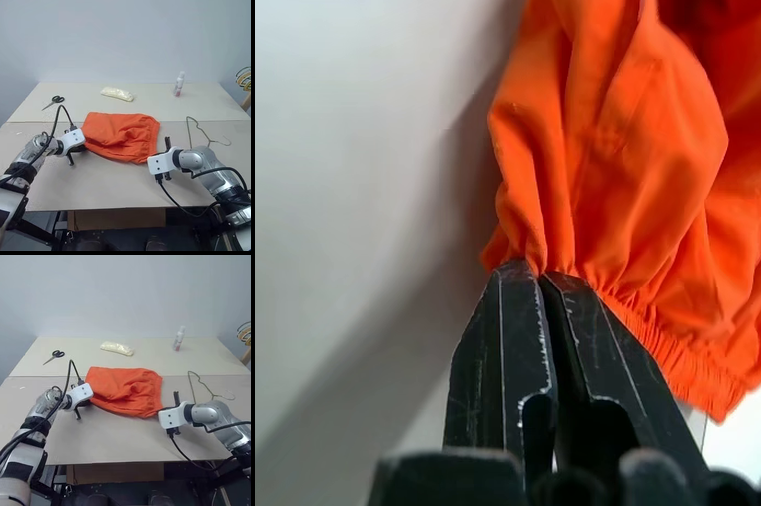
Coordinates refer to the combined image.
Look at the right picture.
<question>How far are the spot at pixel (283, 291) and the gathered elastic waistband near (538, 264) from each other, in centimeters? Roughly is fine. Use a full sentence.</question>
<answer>In the real scene, the spot at pixel (283, 291) and the gathered elastic waistband near (538, 264) are separated by 5 cm, point to point.</answer>
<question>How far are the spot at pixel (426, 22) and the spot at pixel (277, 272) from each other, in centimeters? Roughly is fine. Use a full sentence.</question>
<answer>In the real scene, the spot at pixel (426, 22) and the spot at pixel (277, 272) are separated by 7 cm, point to point.</answer>
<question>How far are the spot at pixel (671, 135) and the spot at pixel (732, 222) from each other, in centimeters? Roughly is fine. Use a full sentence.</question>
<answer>In the real scene, the spot at pixel (671, 135) and the spot at pixel (732, 222) are separated by 6 cm, point to point.</answer>
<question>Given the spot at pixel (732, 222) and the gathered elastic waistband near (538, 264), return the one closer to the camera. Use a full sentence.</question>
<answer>Measured from the camera, the closer of the spot at pixel (732, 222) and the gathered elastic waistband near (538, 264) is the gathered elastic waistband near (538, 264).</answer>
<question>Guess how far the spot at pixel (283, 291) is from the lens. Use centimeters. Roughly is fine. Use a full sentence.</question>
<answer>Seen from the camera, the spot at pixel (283, 291) lies at a depth of 9 cm.</answer>
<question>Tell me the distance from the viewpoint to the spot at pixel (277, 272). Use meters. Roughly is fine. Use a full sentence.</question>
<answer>Seen from the camera, the spot at pixel (277, 272) lies at a depth of 0.09 m.</answer>
